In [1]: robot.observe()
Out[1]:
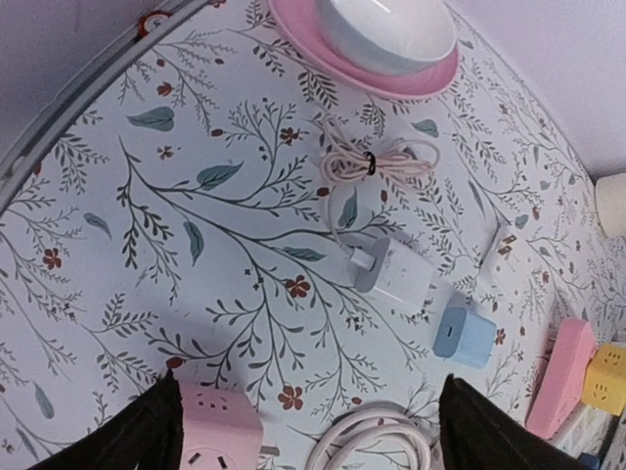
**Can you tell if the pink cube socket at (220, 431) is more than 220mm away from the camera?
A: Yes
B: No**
B

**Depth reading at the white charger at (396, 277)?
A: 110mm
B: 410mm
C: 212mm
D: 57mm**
C

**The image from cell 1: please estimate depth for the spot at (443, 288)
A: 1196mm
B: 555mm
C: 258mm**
C

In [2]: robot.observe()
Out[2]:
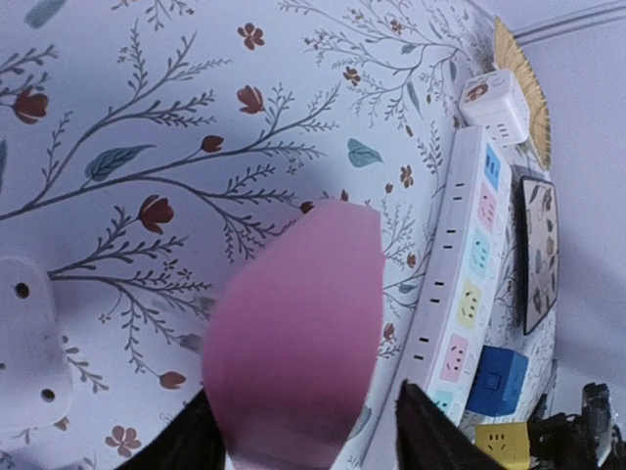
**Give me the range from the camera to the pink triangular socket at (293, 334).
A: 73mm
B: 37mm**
A

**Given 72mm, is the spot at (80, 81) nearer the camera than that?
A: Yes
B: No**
B

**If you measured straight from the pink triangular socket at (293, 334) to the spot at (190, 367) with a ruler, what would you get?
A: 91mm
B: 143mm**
A

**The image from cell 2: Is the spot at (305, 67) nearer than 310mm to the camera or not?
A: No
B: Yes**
B

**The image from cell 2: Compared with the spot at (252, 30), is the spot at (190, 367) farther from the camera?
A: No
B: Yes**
A

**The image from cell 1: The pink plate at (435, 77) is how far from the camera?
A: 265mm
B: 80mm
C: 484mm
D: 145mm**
A

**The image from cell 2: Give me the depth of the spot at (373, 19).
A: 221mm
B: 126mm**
A

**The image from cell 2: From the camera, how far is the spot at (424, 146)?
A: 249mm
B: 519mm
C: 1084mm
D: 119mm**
A

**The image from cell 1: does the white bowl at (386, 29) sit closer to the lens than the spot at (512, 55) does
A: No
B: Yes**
B

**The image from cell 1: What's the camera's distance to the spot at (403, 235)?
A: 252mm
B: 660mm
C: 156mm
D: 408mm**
A

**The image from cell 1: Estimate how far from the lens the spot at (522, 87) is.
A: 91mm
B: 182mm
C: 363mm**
C

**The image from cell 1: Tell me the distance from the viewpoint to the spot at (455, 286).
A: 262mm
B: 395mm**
A

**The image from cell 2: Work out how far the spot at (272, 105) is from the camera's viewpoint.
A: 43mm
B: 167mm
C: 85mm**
B

